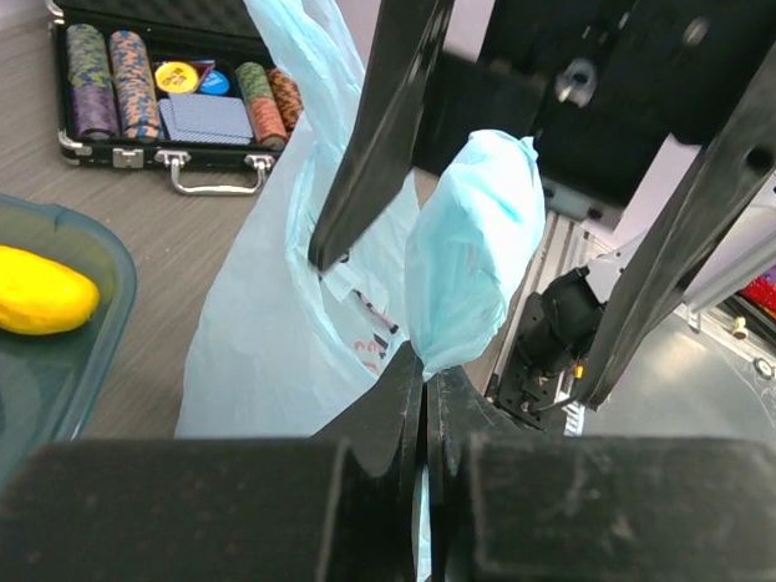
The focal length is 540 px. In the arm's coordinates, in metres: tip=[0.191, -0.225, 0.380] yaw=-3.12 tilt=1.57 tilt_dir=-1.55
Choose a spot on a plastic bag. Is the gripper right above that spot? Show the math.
Plastic bag: pixel (473, 239)
Where the gripper would land: (420, 350)
Gap right in the image ≈ -0.009 m, ignoring height (the point only appears right of the landing spot because of the viewpoint)
Gap up in the image ≈ -0.008 m, ignoring height (the point only appears above the landing spot because of the viewpoint)
Image right, in the arm's axes = (cos(yaw), sin(yaw)) = (cos(-3.12), sin(-3.12)) = (-1.000, -0.022)
Image up, in the arm's axes = (-sin(yaw), cos(yaw)) = (0.022, -1.000)
Move = gap right * image right + gap up * image up = -0.009 * (-1.000, -0.022) + (-0.008) * (0.022, -1.000) = (0.009, 0.008) m
Target = tip + move = (0.191, -0.225) + (0.009, 0.008) = (0.200, -0.217) m
Length of the move = sqrt(0.009^2 + 0.008^2) = 0.012 m
Lined up (within 0.02 m)? 0.012 < 0.02, so yes
